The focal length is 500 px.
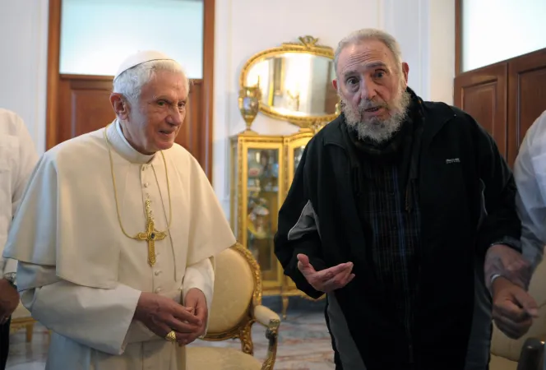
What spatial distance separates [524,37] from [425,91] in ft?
3.64

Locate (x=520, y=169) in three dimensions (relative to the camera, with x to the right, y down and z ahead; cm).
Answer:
(75, -5, 151)

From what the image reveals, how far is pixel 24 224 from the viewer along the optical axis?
1.66 m

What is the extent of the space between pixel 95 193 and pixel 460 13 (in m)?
4.79

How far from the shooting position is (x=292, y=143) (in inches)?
204

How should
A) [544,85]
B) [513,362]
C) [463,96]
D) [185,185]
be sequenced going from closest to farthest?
[185,185] < [513,362] < [544,85] < [463,96]

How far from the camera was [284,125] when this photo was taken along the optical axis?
568cm

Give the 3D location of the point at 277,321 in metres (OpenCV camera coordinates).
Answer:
(0.02, 0.65, 2.39)

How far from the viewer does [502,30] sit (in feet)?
15.5

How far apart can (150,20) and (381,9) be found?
2.65 metres

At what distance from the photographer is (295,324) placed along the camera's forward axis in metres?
5.00

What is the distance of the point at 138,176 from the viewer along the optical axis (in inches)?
71.8

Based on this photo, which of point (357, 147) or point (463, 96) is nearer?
point (357, 147)

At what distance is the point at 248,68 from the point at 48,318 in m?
4.31

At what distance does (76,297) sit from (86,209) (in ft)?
0.97

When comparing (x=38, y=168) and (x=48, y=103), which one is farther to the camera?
(x=48, y=103)

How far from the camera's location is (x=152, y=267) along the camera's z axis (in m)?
1.74

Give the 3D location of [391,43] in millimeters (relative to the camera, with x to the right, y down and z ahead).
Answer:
(383, -455, 1615)

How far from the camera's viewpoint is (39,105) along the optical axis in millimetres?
5125

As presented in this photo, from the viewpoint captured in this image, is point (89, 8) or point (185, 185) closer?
point (185, 185)

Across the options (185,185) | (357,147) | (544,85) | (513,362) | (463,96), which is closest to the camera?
(357,147)

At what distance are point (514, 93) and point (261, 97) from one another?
251cm

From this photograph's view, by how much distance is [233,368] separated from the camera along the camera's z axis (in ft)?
7.60
